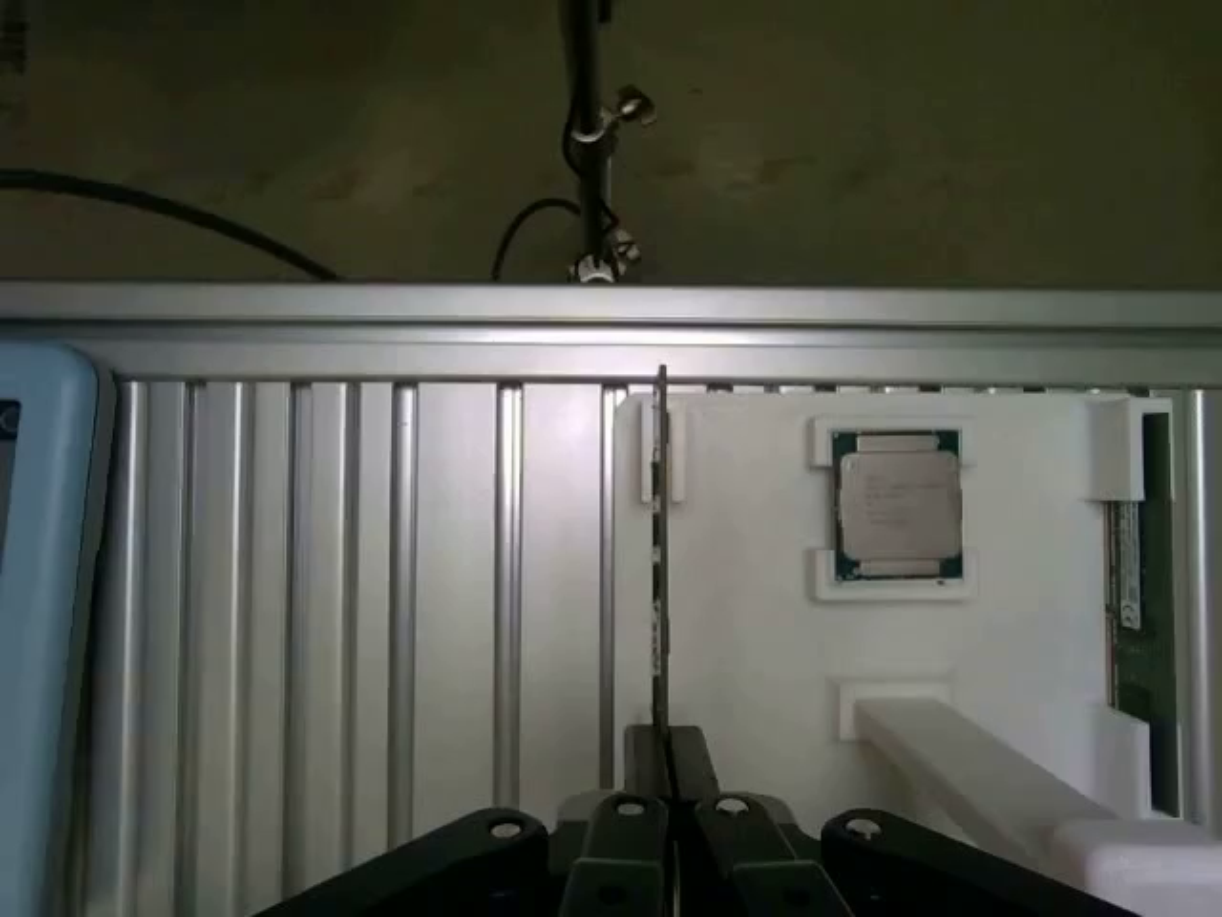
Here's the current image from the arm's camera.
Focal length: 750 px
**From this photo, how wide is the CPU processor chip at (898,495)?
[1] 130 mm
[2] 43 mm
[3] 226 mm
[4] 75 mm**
2

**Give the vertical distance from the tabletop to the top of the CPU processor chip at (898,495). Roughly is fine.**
15 mm

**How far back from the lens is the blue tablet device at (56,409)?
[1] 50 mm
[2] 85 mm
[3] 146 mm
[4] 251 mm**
4

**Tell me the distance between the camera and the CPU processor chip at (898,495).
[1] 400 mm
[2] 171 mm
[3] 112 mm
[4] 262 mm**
4

